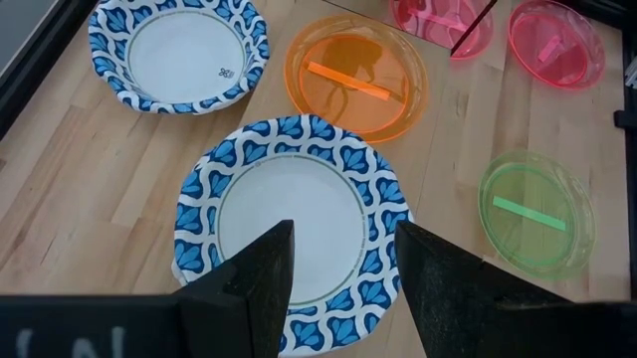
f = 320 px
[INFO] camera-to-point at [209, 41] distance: 0.38 m.
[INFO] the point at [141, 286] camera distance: 0.30 m.
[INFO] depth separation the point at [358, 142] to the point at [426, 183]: 0.11 m.
